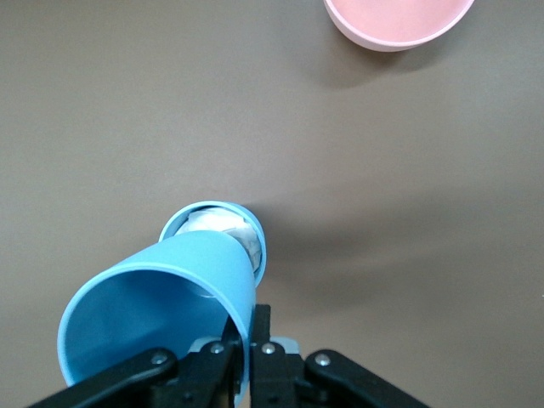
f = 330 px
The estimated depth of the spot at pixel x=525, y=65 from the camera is 32.4 centimetres.
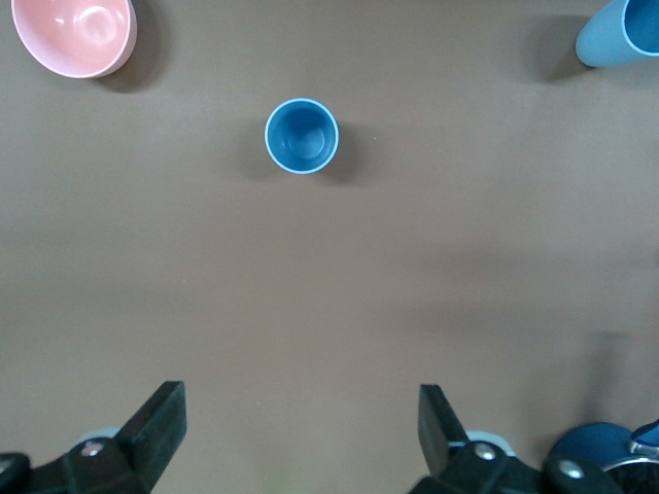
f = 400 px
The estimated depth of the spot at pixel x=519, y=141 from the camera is 52.2 centimetres.
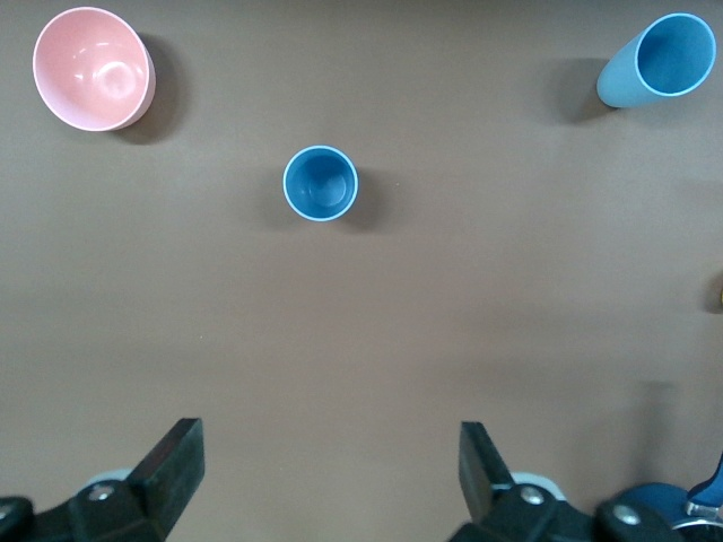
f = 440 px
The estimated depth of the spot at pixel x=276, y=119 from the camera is 55.5 centimetres.
